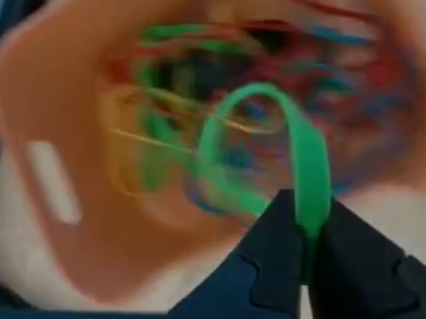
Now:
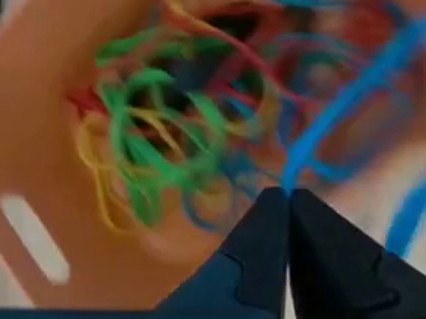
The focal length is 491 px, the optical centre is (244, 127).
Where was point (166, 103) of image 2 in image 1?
[190, 92]
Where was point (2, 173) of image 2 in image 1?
[38, 120]
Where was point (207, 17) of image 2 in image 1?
[242, 27]
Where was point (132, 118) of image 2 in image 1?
[156, 97]
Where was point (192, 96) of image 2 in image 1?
[214, 90]
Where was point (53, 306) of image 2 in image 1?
[62, 243]
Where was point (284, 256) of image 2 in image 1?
on the gripper
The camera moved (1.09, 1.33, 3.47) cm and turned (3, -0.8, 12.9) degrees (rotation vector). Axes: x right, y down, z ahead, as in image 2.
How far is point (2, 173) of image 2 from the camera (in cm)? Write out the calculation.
Match in image 1: (38, 120)
Lens distortion: small
Corrected for the turn = (38, 120) rotated by (-3, 0.8, -12.9) degrees = (52, 191)
Parallax in x = 52 − 2 = 50 px
Pixels from centre = 52 − 244 = -192 px
Depth = (focal length × move right − pixels from centre × move ahead) ÷ parallax = (491 × 1.09 − (-192) × 3.47) ÷ 50 = (535.19 − (-666.24)) ÷ 50 = 1201.43 ÷ 50 = 24.0 cm
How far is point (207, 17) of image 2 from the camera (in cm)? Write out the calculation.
Match in image 1: (242, 27)
Lens distortion: small
Corrected for the turn = (242, 27) rotated by (-3, 0.8, -12.9) degrees = (230, 55)
Parallax in y = 55 − 17 = 38 px
Pixels from centre = 55 − 127 = -72 px
Depth = (focal length × move down − pixels from centre × move ahead) ÷ parallax = (491 × 1.33 − (-72) × 3.47) ÷ 38 = (653.03 − (-249.84)) ÷ 38 = 902.87 ÷ 38 = 23.8 cm
